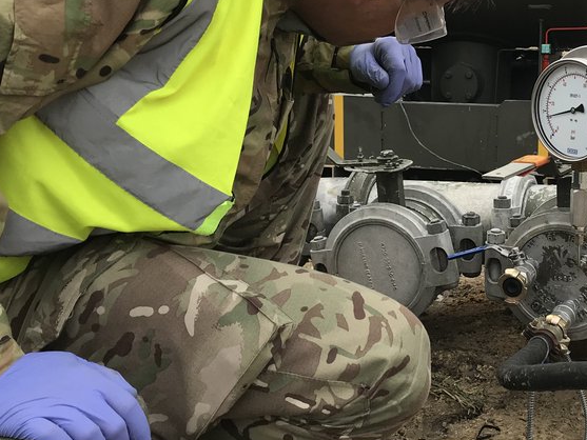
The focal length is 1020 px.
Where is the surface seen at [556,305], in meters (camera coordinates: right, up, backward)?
(0.75, -0.25, -2.87)

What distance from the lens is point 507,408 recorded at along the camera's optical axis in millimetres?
3047

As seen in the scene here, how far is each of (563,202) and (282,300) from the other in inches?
50.8

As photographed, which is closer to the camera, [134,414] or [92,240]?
[134,414]

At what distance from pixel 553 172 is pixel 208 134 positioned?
2.52 meters

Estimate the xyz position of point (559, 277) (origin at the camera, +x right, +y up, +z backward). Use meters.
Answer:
(0.77, -0.17, -2.90)

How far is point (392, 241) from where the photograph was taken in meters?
3.10

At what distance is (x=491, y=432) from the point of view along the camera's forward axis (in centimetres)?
290

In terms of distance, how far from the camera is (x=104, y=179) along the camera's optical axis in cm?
178

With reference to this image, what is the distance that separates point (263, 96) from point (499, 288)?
111 centimetres

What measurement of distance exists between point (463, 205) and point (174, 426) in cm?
165

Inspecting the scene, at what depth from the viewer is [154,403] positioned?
72.4 inches

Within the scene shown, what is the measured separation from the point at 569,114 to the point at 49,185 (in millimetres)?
1455

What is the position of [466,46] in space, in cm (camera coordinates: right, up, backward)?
(80, 80, -467)

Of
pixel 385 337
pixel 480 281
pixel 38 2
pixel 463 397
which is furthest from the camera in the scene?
pixel 480 281

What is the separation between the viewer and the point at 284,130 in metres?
2.43

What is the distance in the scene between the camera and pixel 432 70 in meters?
4.80

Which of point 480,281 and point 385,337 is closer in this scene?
point 385,337

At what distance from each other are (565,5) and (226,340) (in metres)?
2.95

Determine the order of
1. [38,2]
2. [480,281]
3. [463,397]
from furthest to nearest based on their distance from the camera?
[480,281]
[463,397]
[38,2]

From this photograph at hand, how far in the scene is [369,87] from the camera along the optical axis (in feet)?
8.76

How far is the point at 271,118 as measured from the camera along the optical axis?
219 cm
